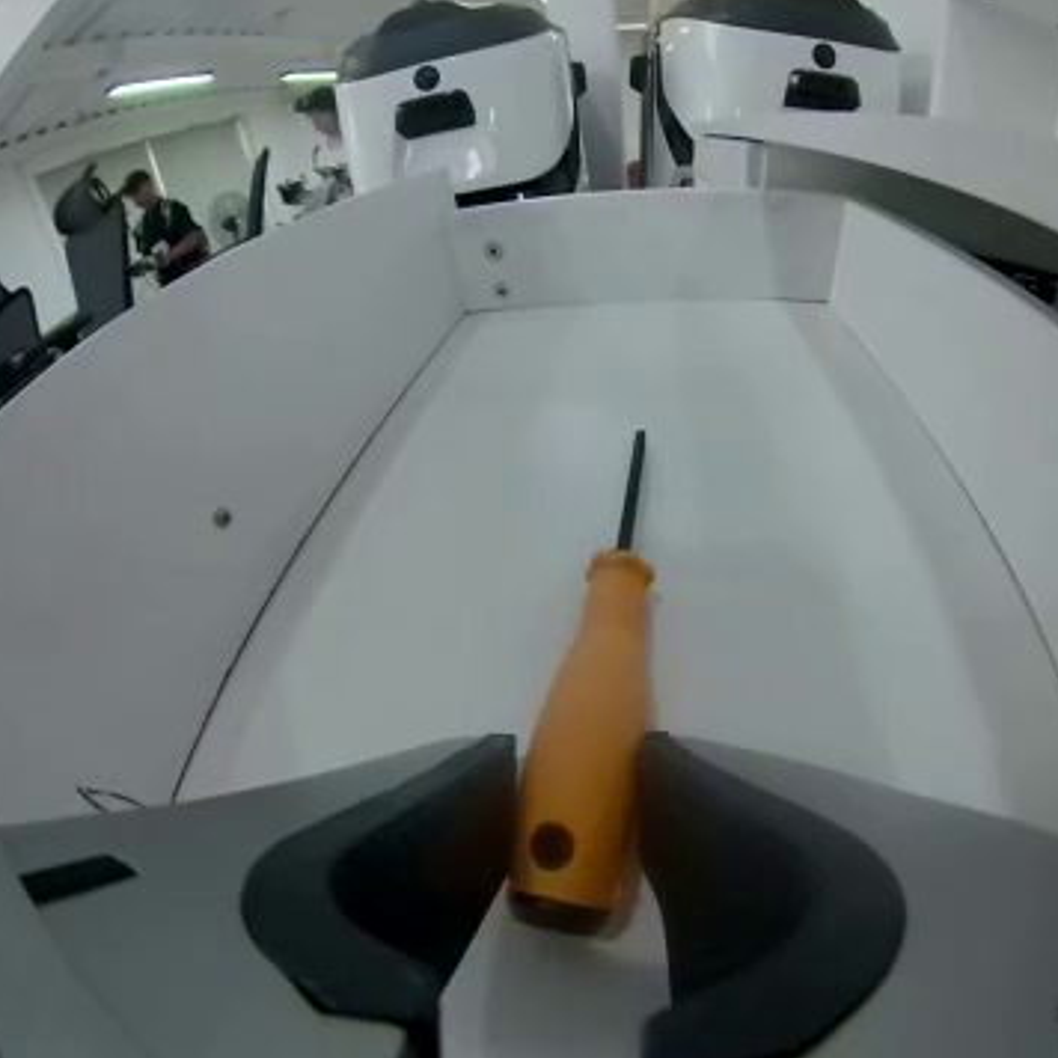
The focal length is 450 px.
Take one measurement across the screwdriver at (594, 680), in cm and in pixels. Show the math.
Real size ≈ 2.4 cm
Endpoints: (558, 675), (649, 688)
Size in the image = √((649 − 558)² + (688 − 675)²) = 92 px
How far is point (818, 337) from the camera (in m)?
0.272
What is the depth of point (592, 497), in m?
0.187
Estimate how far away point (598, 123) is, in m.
1.074
